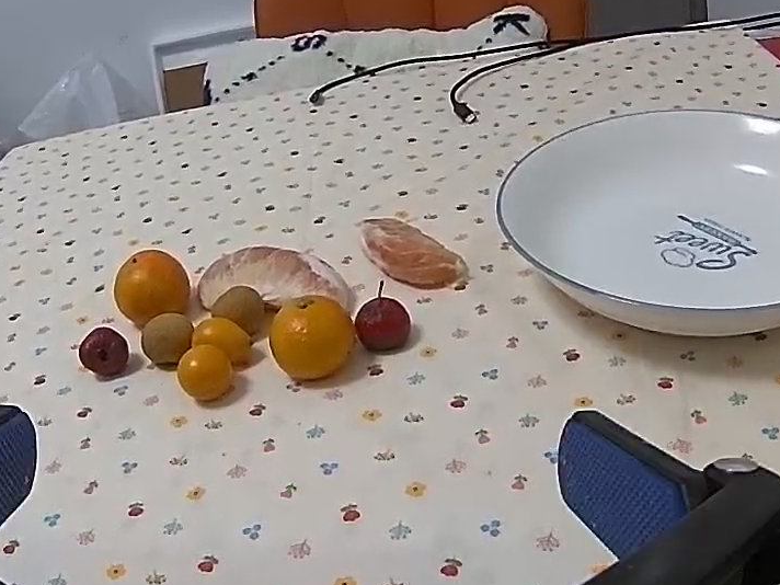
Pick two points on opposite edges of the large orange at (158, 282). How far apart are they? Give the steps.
Physical size ≈ 4.1 cm
Edge pixels: (114, 297), (186, 273)
Apparent size = sqrt((186 - 114)^2 + (297 - 273)^2) = 76 px
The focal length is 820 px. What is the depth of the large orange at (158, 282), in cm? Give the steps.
Distance = focal length * physical size / apparent size = 820 * 4.1 / 76 = 44.2 cm
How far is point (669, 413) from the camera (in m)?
0.296
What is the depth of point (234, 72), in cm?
110.5
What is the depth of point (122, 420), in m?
0.369
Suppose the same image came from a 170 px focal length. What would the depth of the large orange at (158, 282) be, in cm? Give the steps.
Distance = focal length * physical size / apparent size = 170 * 4.1 / 76 = 9.2 cm
